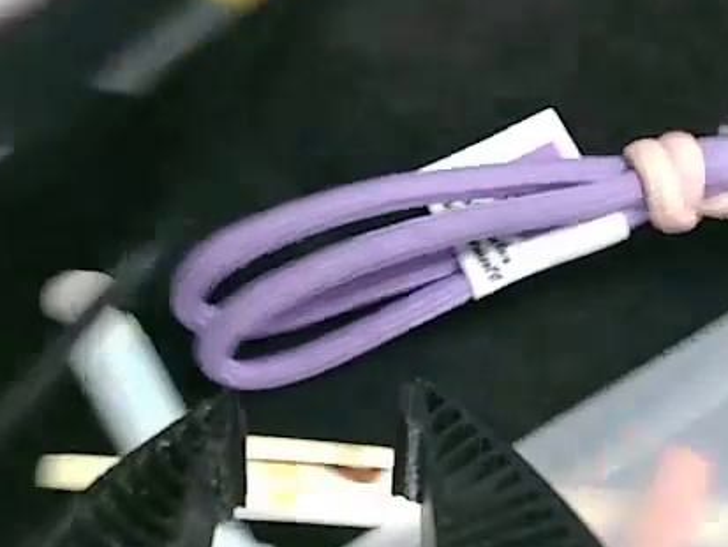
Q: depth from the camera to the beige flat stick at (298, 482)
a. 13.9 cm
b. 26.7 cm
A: a
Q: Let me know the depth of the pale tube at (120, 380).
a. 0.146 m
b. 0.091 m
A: a
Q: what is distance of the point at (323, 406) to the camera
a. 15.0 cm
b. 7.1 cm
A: a
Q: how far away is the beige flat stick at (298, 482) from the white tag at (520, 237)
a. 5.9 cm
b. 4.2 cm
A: a
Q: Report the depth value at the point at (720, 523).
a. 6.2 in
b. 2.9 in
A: a
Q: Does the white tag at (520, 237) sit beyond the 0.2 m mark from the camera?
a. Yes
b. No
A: b
